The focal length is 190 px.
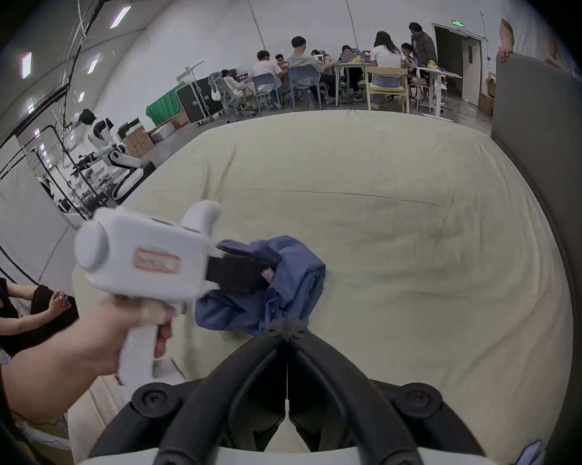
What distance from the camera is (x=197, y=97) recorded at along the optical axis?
3.77m

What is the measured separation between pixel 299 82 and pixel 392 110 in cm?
146.8

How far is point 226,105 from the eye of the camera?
3.09 metres

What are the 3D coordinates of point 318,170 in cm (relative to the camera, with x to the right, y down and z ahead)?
(7.9, -17.7, 52.5)

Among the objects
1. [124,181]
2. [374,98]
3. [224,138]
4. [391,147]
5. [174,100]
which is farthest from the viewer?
[174,100]

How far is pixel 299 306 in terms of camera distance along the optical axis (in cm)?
25.3

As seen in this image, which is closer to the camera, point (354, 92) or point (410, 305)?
point (410, 305)

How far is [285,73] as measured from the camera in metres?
2.56

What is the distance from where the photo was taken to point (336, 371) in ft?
0.21

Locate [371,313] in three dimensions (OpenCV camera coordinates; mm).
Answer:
(121, 121, 255)

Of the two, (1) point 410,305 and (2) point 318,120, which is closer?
(1) point 410,305

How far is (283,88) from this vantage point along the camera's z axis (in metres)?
2.85

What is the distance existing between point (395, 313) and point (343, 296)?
8.7cm

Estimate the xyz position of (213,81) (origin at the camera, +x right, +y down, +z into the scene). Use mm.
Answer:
(-1384, -2777, 2619)

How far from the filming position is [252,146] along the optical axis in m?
0.77

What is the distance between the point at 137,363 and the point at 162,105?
29.950 feet

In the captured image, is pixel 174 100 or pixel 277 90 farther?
pixel 174 100

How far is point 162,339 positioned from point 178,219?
46.7cm

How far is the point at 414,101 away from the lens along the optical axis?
7.992 feet

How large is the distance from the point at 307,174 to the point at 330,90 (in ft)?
10.56

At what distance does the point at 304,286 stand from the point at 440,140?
77.2 cm

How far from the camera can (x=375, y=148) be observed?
21.99 inches

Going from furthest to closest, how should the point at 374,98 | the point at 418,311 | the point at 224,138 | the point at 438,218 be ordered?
the point at 374,98, the point at 224,138, the point at 438,218, the point at 418,311
